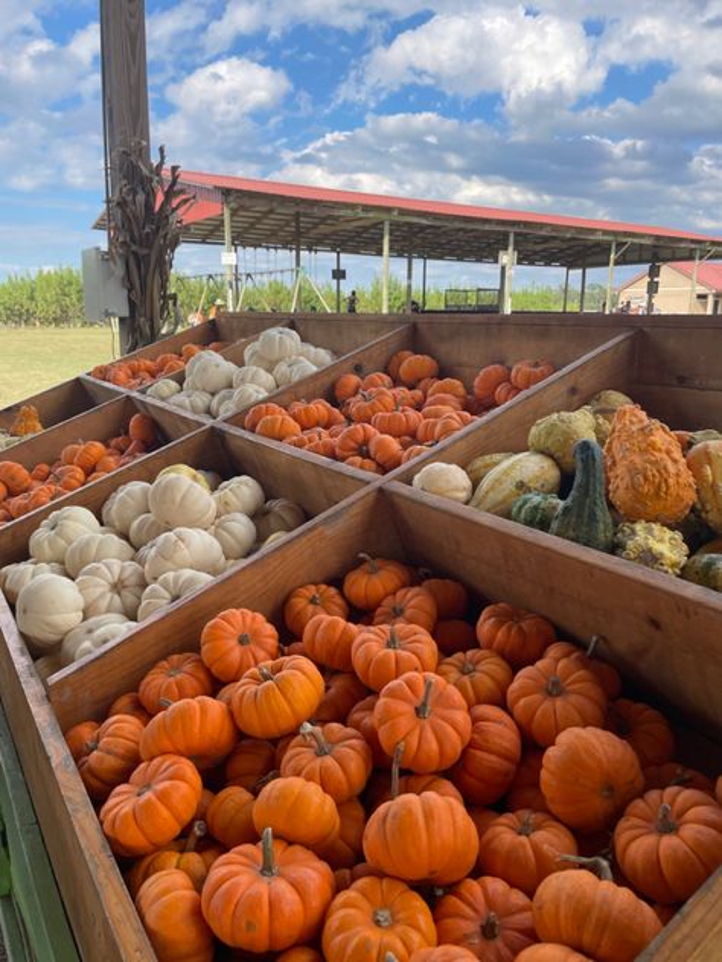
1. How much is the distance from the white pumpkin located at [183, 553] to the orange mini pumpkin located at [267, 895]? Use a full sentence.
Measured in 3D, the distance from the white pumpkin located at [183, 553] to the orange mini pumpkin located at [267, 895] is 512 mm.
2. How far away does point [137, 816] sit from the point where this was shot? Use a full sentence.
The camera depth at point [137, 816] is 748 mm.
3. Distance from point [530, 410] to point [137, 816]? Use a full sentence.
Measured in 3D, the distance from point [137, 816] to point [530, 410] is 621 mm.
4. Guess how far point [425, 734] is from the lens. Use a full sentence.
The camera is separated from point [425, 734] by 763 mm.
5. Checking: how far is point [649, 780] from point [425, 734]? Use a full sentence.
From point [649, 780] to point [425, 734] it is 178 mm.
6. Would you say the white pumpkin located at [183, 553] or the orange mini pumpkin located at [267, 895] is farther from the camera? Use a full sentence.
Seen from the camera, of the white pumpkin located at [183, 553] and the orange mini pumpkin located at [267, 895] the further one is the white pumpkin.
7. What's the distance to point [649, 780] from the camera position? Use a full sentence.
In this image, the depth of point [649, 780] is roughly 757 mm.
